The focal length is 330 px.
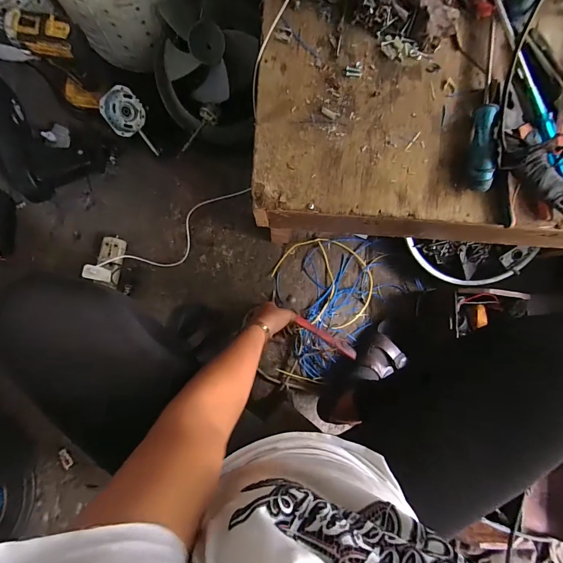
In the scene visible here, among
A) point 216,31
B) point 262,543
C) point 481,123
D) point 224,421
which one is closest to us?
point 262,543

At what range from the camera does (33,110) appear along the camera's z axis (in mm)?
765

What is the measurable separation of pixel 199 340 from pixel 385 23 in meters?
0.624

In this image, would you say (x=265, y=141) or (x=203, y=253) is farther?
(x=203, y=253)

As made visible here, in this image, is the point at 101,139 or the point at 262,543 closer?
the point at 262,543

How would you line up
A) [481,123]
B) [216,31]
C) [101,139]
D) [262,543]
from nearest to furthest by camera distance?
[262,543] → [481,123] → [216,31] → [101,139]

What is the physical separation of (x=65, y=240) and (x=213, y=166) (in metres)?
0.376

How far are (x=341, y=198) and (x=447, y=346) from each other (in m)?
0.405

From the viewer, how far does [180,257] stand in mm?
766

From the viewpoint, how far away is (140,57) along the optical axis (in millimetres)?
688

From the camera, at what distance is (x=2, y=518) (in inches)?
26.15

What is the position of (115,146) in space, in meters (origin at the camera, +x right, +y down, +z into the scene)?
(-0.375, -0.303, 0.750)

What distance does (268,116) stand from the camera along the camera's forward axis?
0.446 metres

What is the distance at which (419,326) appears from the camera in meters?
0.748

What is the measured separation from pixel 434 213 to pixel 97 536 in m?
0.465

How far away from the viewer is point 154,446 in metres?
0.298

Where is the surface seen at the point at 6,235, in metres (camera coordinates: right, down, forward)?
(-0.612, -0.102, 0.740)

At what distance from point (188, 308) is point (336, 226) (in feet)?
1.265

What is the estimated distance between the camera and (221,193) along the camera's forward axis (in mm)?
769

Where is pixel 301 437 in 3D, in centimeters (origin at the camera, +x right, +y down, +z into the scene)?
(2.8, 21.3, 45.3)

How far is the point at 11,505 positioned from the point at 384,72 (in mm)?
1033

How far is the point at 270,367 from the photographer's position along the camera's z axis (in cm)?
74.5
